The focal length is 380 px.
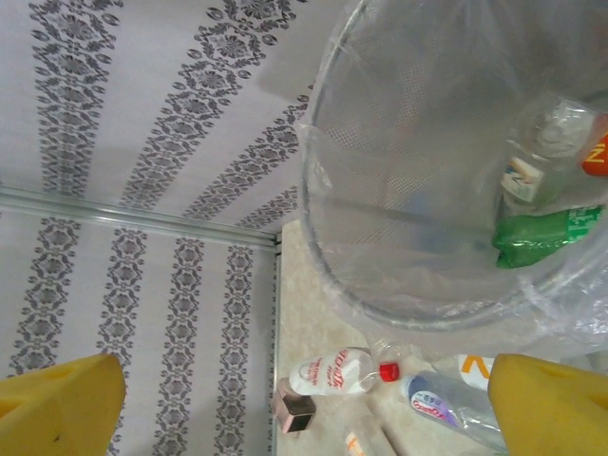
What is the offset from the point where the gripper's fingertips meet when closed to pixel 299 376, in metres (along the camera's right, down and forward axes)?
(-0.009, 0.229, 0.589)

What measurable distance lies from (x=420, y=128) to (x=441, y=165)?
49 millimetres

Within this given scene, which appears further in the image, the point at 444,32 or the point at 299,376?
the point at 299,376

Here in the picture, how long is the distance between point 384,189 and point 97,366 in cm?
31.1

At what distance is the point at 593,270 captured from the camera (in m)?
0.13

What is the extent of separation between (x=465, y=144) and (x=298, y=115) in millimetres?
209

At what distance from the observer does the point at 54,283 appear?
737 mm

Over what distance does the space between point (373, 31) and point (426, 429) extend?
48.7cm

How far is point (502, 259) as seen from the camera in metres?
0.41

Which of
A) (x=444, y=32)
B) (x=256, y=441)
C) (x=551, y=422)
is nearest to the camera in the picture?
(x=551, y=422)

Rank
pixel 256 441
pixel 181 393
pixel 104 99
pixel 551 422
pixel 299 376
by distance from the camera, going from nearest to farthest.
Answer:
pixel 551 422 < pixel 104 99 < pixel 299 376 < pixel 181 393 < pixel 256 441

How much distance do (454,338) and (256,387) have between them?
0.82 meters

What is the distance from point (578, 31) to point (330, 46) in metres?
0.19

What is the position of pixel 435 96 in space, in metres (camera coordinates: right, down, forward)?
(0.126, -0.130, 0.358)

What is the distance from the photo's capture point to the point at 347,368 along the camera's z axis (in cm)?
58.8

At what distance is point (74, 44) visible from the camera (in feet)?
1.22

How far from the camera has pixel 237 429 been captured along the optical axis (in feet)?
2.85

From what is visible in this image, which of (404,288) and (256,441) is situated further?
(256,441)

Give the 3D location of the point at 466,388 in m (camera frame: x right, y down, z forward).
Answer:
(0.188, 0.180, 0.428)

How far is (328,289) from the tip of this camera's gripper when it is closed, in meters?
0.17

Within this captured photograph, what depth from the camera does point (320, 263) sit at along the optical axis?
10.96 inches

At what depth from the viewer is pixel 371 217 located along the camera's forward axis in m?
0.34

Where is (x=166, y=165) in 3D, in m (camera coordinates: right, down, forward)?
(-0.233, -0.112, 0.630)

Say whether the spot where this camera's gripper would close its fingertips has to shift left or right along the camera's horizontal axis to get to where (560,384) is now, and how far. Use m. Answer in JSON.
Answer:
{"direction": "right", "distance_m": 0.050}

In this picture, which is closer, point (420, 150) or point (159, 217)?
point (420, 150)

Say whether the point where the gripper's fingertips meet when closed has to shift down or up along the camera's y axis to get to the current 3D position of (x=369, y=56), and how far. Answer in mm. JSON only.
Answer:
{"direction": "up", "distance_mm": 185}

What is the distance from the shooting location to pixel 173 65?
0.40 meters
